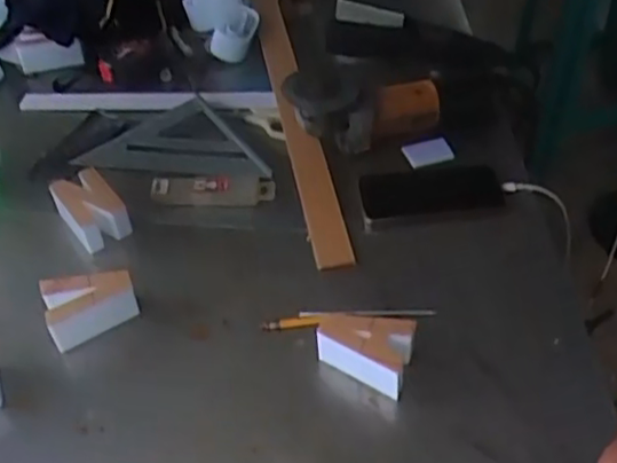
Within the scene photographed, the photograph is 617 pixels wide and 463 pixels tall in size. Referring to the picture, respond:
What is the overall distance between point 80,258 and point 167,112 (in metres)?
0.257

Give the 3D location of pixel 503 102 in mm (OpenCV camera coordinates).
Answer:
(256, -169, 1004)

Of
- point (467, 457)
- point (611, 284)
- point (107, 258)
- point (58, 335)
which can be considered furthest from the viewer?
point (611, 284)

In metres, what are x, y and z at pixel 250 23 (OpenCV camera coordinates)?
(-0.093, -0.331, 1.231)

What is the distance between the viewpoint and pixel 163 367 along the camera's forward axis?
75.0 cm

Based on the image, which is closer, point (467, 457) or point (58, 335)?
point (467, 457)

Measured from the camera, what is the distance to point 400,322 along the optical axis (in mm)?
713

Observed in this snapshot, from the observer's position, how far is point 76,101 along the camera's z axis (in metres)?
1.109

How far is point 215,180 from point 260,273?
0.141 m

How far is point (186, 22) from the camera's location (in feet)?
4.218

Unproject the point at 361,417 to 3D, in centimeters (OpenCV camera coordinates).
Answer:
(4.7, 16.7, 68.9)

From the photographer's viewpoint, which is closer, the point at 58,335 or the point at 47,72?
the point at 58,335

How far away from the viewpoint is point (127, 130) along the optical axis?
3.450 ft

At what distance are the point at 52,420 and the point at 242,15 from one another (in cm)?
75.9

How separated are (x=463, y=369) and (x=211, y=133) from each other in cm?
46.6

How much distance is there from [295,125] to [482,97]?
0.246 m

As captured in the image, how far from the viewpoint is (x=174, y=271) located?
2.808 feet

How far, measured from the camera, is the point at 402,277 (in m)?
0.879

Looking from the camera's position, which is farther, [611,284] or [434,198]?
[611,284]

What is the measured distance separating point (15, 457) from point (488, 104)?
680 mm

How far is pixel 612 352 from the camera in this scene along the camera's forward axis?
1597 millimetres

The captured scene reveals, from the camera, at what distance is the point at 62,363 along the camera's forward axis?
765 millimetres

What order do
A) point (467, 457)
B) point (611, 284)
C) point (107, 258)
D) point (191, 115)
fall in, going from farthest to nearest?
point (611, 284)
point (191, 115)
point (107, 258)
point (467, 457)
